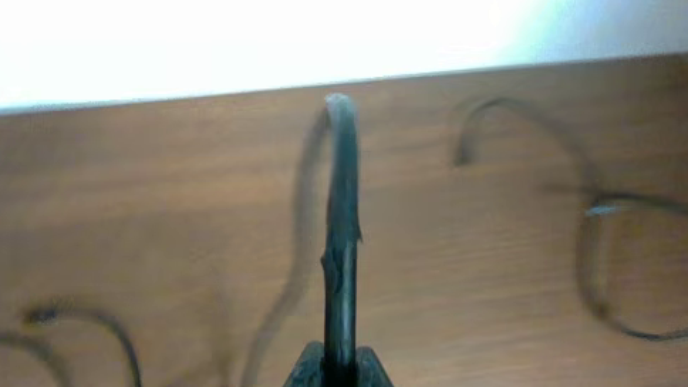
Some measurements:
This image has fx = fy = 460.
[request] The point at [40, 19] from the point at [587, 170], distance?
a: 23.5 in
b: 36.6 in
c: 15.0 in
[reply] a
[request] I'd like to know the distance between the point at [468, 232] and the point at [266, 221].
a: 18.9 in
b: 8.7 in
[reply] b
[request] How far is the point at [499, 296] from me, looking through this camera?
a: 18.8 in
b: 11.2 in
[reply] a
